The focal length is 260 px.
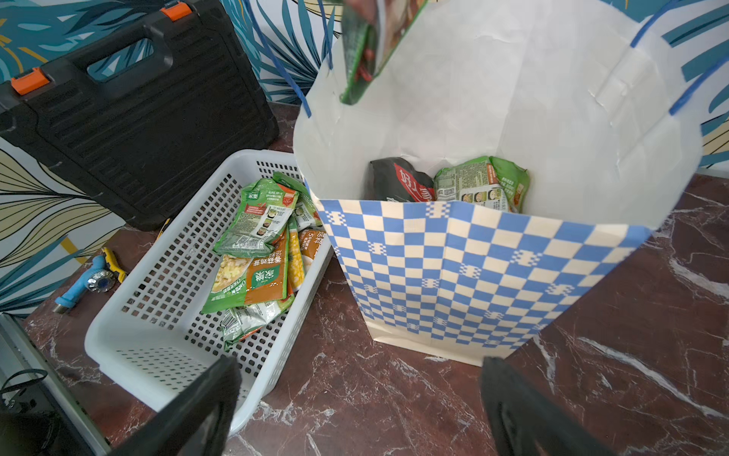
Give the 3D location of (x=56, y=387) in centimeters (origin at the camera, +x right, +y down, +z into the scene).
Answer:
(-46.8, 23.5, 39.6)

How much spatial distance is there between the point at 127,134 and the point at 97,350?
0.32 m

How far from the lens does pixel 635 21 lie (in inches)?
7.42

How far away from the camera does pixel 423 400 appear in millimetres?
315

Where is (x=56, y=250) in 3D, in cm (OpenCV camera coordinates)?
(-64.6, 5.2, 54.6)

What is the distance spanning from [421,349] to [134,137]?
565 millimetres

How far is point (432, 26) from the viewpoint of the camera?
0.916 ft

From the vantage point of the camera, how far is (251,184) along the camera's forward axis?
0.48 meters

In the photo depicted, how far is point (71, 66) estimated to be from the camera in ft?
1.20

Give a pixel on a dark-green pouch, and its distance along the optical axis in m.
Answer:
[398, 182], 0.379 m

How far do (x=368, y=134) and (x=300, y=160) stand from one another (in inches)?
7.69

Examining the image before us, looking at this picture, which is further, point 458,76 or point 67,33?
point 67,33

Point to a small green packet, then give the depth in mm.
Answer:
(481, 185), 369 mm

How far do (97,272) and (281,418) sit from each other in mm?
441

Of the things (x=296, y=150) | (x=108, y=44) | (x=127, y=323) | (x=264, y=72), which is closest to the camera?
(x=296, y=150)

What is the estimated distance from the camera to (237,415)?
0.25 m

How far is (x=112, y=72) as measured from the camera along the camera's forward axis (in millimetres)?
549

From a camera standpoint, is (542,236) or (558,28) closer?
(542,236)

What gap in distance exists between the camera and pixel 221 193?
464mm

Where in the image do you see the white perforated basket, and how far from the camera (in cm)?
(118, 347), 33.6 cm

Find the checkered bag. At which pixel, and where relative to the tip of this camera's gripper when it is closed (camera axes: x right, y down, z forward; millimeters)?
[473,268], offset (72, -25, 66)
